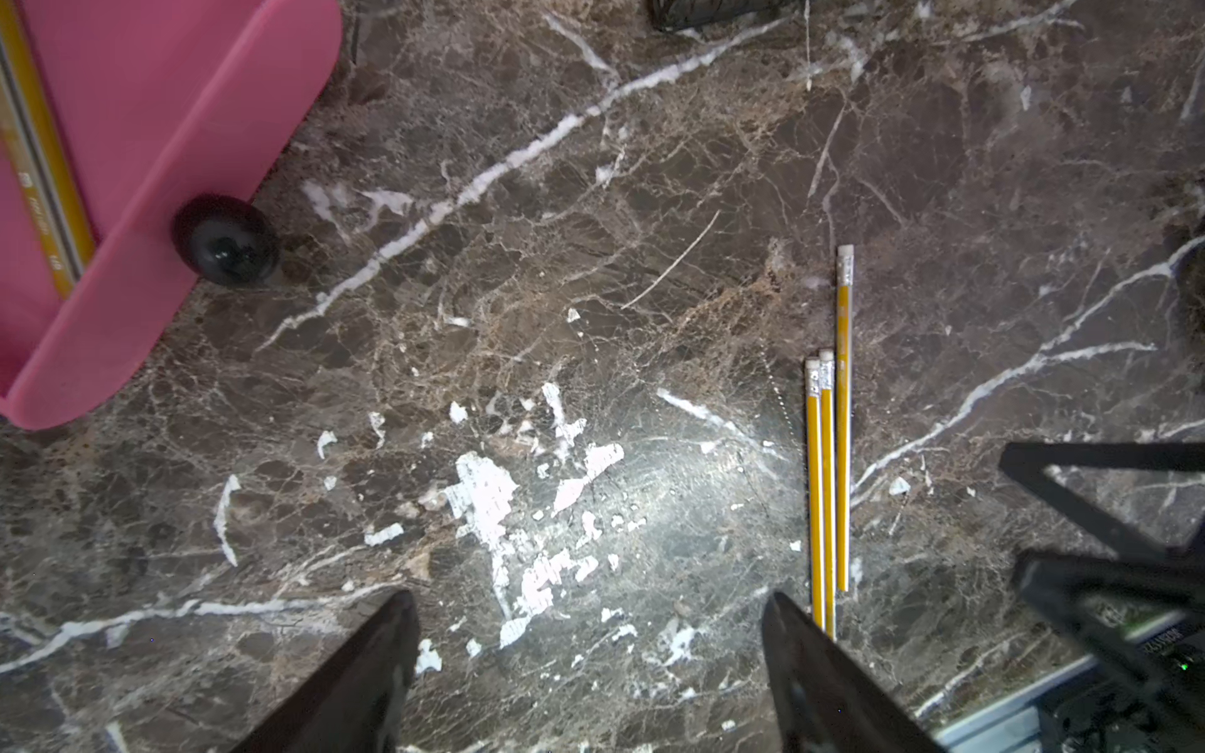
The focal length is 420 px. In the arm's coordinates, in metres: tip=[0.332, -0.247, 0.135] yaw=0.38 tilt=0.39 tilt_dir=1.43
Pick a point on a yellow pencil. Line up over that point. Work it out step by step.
Yellow pencil: pixel (847, 249)
Going straight down, the gripper lands at: (541, 447)
Error right in the image ≈ 0.158 m
Error up in the image ≈ 0.094 m
Image right, in the arm's axes = (cos(yaw), sin(yaw)) = (cos(0.38), sin(0.38)) = (0.929, 0.371)
Image up, in the arm's axes = (-sin(yaw), cos(yaw)) = (-0.371, 0.929)
Move = error right * image right + error up * image up = 0.158 * (0.929, 0.371) + 0.094 * (-0.371, 0.929) = (0.112, 0.146) m
Goal = tip + move = (0.332, -0.247) + (0.112, 0.146) = (0.444, -0.101) m
Distance to move = sqrt(0.112^2 + 0.146^2) = 0.184 m
Lined up before the move (within 0.02 m)? 0.184 >= 0.02, so no
